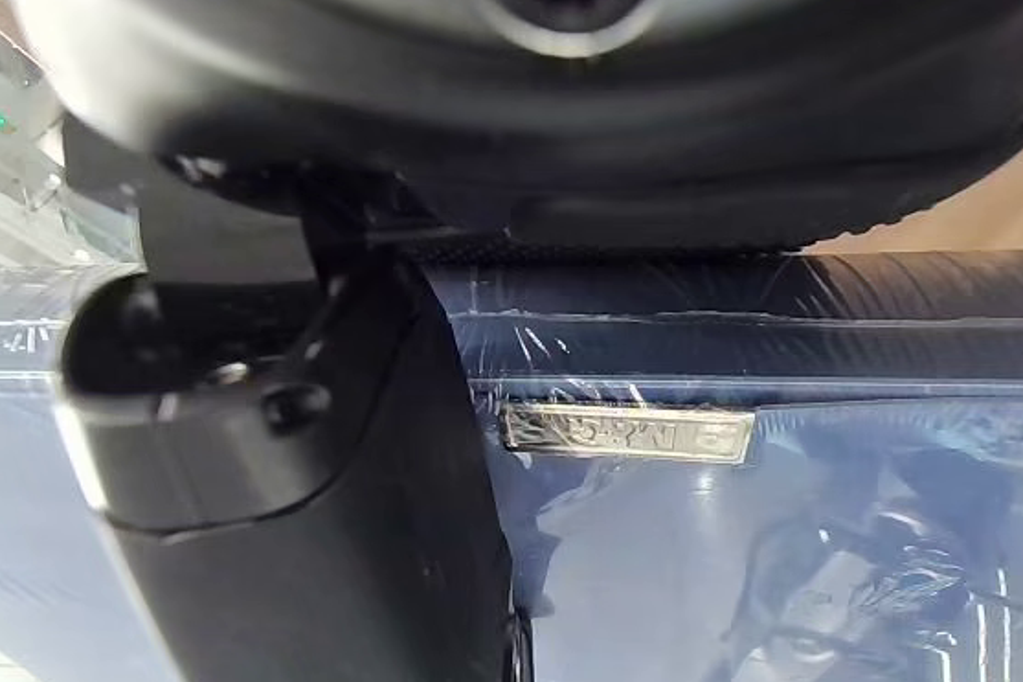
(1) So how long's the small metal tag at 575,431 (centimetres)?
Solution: 4.1
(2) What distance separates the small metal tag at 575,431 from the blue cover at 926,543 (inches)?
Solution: 2.6
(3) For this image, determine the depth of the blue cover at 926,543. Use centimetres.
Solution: 9.8
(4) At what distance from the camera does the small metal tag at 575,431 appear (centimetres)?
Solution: 9.3
